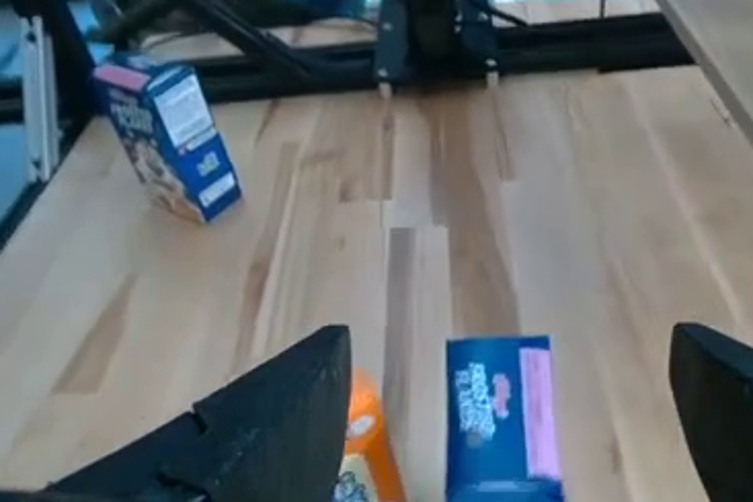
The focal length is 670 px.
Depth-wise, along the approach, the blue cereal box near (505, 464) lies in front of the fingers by 88 mm.
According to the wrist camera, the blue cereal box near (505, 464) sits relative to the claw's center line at 95 mm down.
